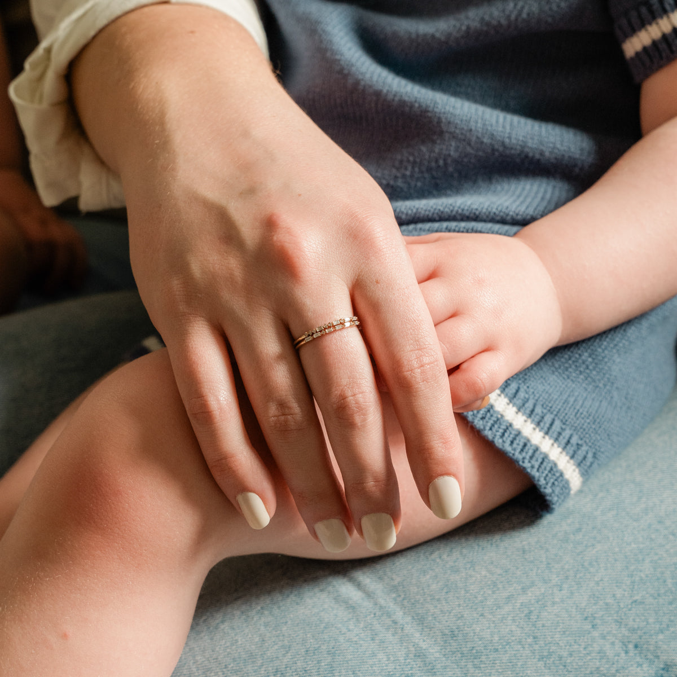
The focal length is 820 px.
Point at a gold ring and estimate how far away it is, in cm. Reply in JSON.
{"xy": [325, 329], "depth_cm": 21.8}
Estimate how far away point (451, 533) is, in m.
0.280
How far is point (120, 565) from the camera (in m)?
0.226
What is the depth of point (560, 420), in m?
0.275
